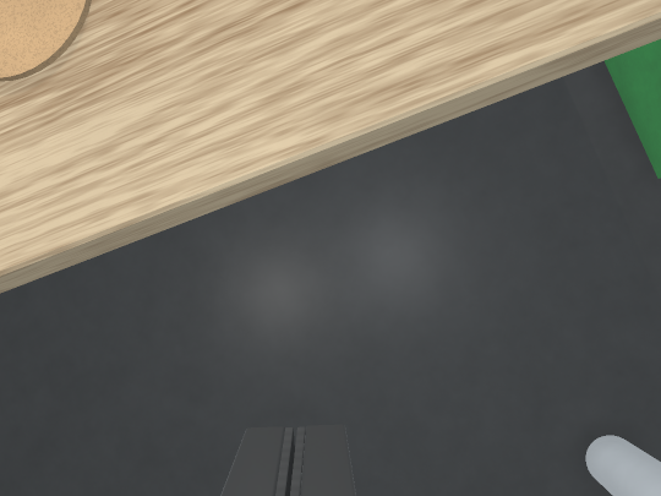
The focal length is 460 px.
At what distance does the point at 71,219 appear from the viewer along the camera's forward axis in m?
0.255

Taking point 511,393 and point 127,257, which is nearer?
point 511,393

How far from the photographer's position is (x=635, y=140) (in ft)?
2.845

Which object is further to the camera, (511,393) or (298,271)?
(298,271)

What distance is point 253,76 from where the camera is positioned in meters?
0.246

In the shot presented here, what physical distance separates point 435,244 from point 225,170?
719 millimetres

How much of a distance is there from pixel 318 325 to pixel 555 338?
1.497ft

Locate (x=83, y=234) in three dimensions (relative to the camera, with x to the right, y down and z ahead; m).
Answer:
(-0.135, -0.007, 0.253)

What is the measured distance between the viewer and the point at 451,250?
90.3cm

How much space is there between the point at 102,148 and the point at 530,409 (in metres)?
0.848

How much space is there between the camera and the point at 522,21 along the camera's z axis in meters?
0.224

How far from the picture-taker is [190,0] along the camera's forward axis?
259 millimetres

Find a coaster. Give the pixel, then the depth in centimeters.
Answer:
(15, 17), 27.4 centimeters

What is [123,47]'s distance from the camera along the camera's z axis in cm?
26.3

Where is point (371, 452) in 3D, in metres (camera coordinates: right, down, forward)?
(0.081, 0.402, 0.880)

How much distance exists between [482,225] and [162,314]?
2.301 feet

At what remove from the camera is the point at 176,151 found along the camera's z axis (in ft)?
0.816

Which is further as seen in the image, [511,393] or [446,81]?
[511,393]
